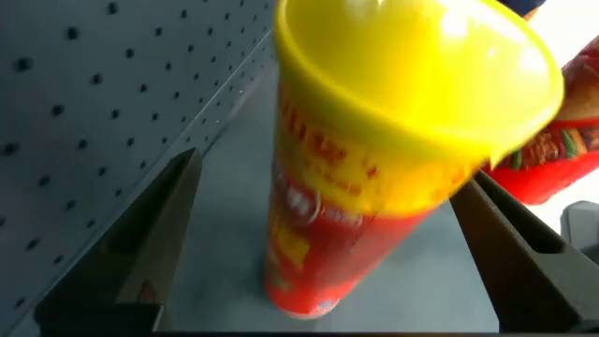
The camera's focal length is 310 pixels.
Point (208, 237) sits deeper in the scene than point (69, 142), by 0.10 meters.
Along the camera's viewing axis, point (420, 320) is 0.23 meters out.
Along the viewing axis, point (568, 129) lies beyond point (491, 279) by 0.10 meters.
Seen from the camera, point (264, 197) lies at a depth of 0.29 meters.
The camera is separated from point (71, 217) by 0.18 meters.
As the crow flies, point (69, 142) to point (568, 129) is 0.29 meters.
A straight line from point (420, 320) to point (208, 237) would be 0.18 meters long.
